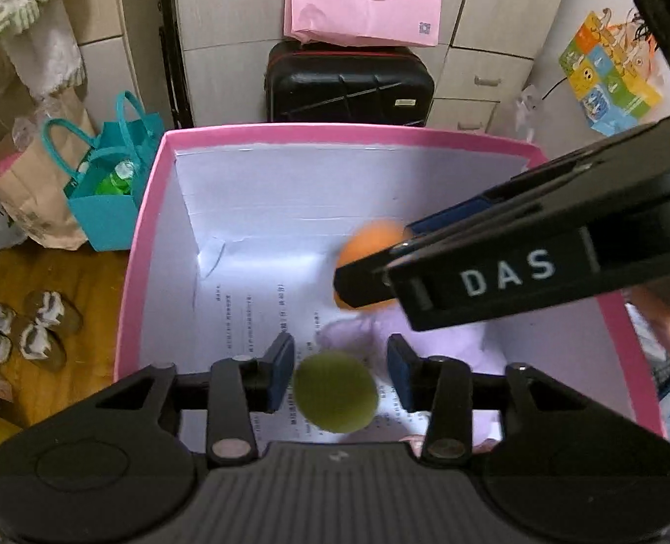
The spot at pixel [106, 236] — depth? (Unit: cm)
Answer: 70.8 cm
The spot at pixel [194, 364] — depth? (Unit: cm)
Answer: 19.3 cm
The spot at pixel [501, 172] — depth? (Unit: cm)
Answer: 19.3 cm
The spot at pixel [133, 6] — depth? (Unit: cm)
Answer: 65.2 cm
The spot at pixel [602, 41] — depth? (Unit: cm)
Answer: 55.2 cm
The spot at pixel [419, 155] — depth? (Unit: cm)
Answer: 18.0 cm
